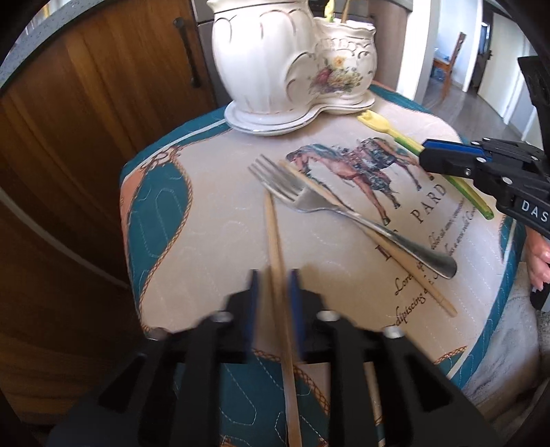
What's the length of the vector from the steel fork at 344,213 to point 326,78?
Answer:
13.0 cm.
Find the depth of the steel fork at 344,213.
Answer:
15.2 cm.
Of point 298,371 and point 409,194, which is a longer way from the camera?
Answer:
Point 409,194.
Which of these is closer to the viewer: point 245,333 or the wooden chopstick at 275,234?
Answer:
Point 245,333.
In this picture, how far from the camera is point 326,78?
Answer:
16.0 cm.
